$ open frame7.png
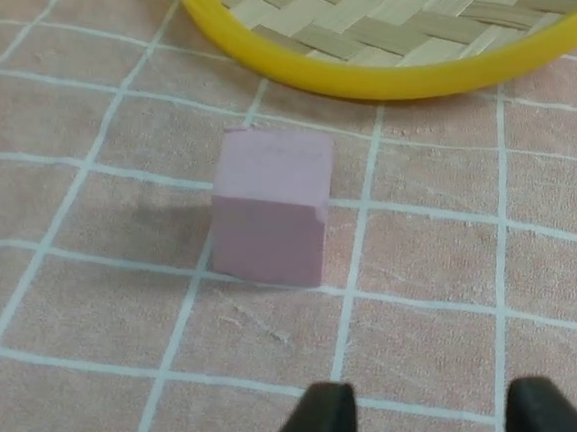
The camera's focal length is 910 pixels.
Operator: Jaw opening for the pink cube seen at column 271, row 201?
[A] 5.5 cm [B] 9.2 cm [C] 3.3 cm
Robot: C
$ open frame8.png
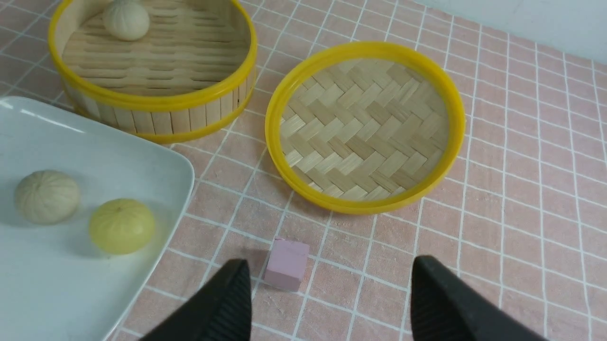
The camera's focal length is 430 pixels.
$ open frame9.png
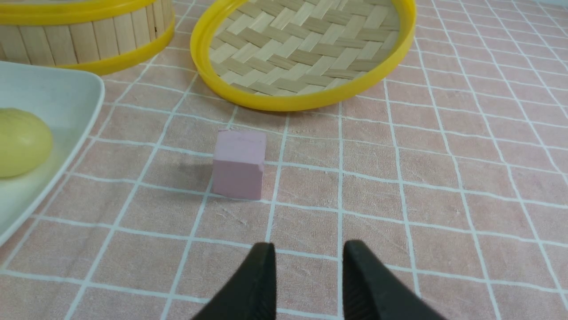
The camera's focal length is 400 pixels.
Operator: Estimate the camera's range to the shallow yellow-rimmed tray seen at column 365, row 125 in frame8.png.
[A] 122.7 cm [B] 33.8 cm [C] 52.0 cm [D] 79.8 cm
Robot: C
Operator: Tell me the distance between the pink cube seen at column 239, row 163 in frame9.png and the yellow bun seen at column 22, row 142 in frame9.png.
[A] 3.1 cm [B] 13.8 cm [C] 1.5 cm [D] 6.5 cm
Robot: B
